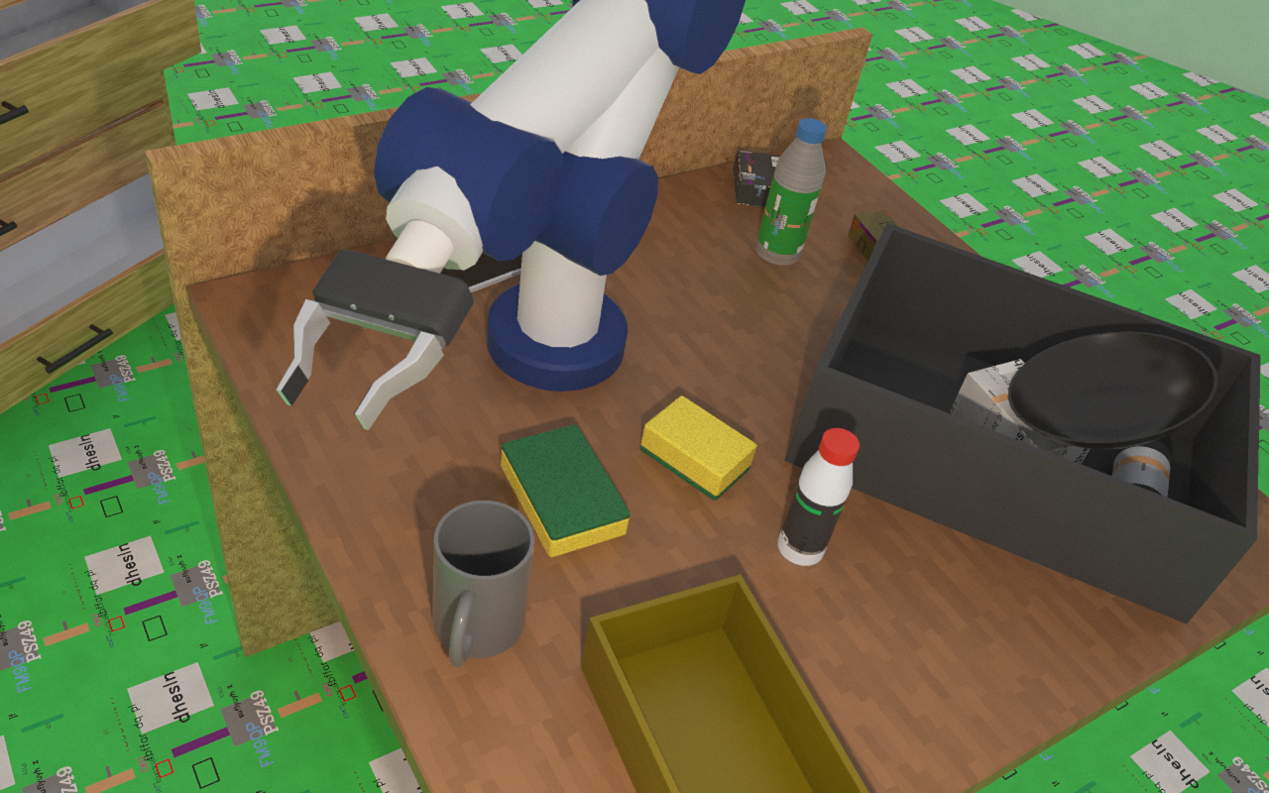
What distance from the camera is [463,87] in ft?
9.188

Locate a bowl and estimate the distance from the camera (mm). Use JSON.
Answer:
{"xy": [1112, 390], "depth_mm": 1054}

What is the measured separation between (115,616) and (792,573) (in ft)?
3.642

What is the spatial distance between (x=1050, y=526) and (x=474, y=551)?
50.2cm

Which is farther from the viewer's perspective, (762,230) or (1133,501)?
(762,230)

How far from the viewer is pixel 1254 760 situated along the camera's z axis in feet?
5.603

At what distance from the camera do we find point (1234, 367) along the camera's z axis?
1099mm

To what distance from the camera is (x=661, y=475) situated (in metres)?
1.035

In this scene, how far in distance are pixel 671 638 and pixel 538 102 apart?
444 millimetres

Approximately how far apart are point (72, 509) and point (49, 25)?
30.31 inches

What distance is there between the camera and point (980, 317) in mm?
1180

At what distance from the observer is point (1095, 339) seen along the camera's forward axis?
1.080 meters

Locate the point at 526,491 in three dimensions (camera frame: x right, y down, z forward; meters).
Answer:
(-0.092, 0.081, 0.962)

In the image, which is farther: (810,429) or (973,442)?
(810,429)

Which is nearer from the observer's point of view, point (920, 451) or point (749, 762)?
point (749, 762)

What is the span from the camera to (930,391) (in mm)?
1165

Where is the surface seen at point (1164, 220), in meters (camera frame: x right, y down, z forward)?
(1.319, -0.438, 2.799)

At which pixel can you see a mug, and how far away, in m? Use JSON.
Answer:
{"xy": [475, 598], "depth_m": 0.812}

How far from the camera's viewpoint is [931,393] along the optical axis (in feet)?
3.816
